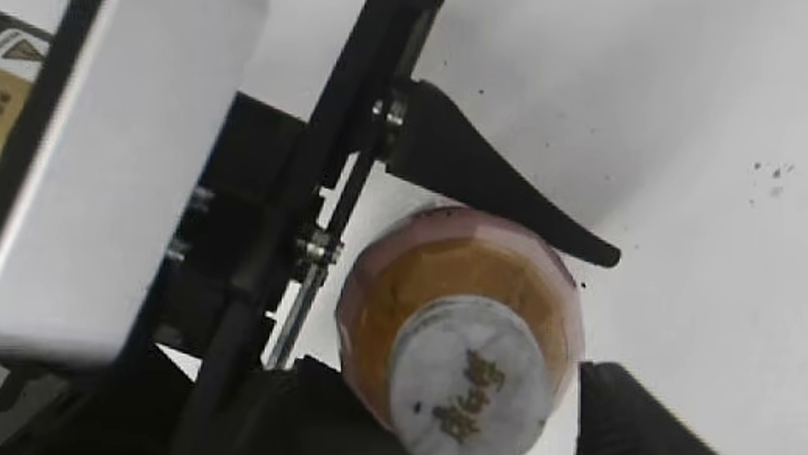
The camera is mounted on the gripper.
range to the bottle at column 458, row 312 from gripper tips: 0.8 inches
fingertip-to-white-grey cap lateral offset: Right by 0.2 inches
